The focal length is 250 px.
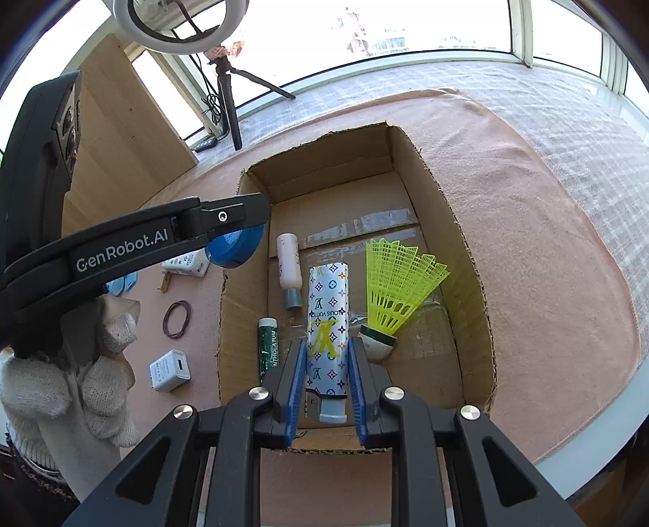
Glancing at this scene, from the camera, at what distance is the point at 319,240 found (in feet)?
0.79

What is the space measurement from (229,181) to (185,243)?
0.33m

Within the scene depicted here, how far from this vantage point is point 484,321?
0.12 m

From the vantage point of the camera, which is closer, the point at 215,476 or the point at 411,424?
the point at 215,476

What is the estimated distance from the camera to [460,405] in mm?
145

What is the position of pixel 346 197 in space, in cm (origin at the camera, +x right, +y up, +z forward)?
(2.2, 8.9, 25.3)

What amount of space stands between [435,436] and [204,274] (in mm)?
291

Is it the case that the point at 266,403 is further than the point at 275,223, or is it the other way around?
the point at 275,223

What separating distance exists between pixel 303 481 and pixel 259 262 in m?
0.20

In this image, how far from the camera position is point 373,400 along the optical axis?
76 mm

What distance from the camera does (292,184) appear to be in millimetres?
263

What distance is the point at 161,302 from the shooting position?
0.29 metres

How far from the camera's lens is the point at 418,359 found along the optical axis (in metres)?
0.17

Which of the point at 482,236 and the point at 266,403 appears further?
the point at 482,236

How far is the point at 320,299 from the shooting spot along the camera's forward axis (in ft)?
0.40

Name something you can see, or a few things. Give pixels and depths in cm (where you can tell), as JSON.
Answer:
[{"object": "box", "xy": [438, 183]}, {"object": "white charger", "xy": [169, 370], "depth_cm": 21.3}, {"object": "pink-white bottle", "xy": [289, 270], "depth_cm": 21.4}, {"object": "yellow shuttlecock", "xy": [396, 292], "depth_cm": 16.3}, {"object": "white patterned lighter", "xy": [327, 320], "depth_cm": 11.6}, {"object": "brown hair band", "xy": [177, 318]}]

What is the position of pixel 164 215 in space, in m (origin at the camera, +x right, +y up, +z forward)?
(-0.051, 0.021, 0.065)

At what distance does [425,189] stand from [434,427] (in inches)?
6.77
